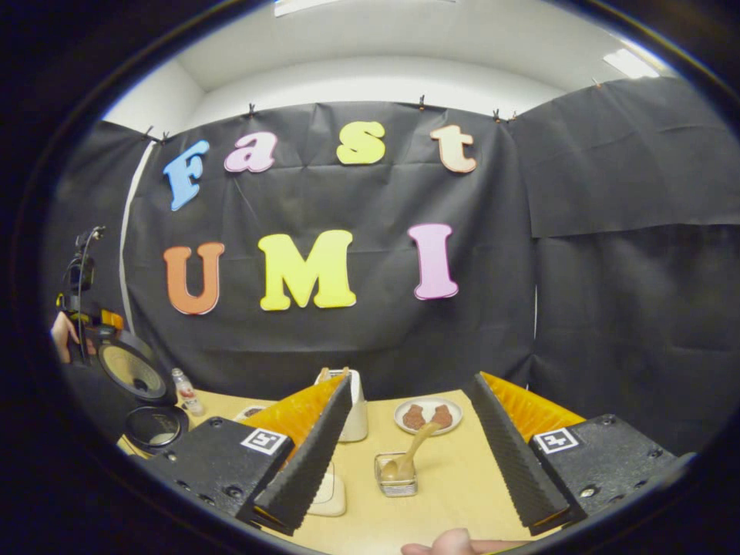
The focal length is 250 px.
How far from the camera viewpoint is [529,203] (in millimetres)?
923

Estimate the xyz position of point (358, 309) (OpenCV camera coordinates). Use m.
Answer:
(-0.041, 0.128, 0.873)

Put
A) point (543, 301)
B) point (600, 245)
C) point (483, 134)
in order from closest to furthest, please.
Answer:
point (600, 245), point (543, 301), point (483, 134)

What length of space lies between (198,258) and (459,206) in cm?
107.2

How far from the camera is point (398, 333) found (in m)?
0.865

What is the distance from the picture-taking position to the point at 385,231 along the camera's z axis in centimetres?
90.4

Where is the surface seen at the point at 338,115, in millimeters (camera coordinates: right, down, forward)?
(-179, -834, 899)

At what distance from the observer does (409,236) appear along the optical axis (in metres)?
0.903

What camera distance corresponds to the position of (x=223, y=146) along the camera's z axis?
82.7cm

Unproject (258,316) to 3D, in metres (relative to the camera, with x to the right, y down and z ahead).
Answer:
(-0.416, 0.158, 0.844)

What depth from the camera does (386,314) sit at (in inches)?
34.20

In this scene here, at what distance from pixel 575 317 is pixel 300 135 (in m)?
1.408

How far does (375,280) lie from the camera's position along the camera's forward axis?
88.5cm

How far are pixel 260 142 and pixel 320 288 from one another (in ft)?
2.532

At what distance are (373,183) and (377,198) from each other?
0.240 feet

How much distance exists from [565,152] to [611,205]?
0.354 m

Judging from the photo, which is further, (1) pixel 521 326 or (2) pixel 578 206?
(1) pixel 521 326

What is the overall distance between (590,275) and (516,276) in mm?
328

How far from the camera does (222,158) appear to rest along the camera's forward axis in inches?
32.63

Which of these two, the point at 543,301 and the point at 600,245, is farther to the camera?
the point at 543,301

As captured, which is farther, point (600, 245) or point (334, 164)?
point (334, 164)

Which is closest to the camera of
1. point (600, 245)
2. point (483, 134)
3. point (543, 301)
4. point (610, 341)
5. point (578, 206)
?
point (610, 341)

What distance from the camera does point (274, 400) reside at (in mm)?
815
